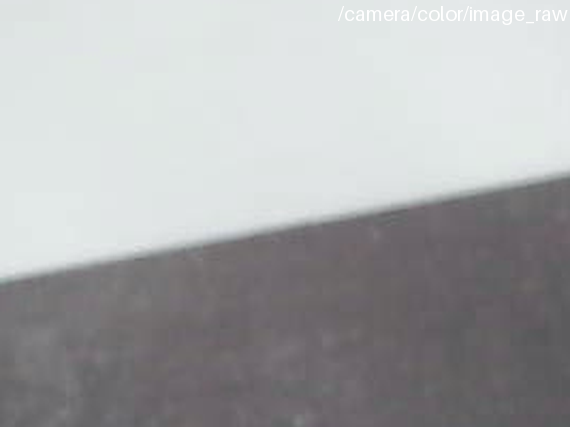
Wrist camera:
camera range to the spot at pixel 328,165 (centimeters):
74.8
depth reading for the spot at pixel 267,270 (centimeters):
70.2
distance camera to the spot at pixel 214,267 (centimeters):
72.5
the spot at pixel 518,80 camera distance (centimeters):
72.1
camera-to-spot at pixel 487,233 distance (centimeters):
68.6
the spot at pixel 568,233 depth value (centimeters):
66.0
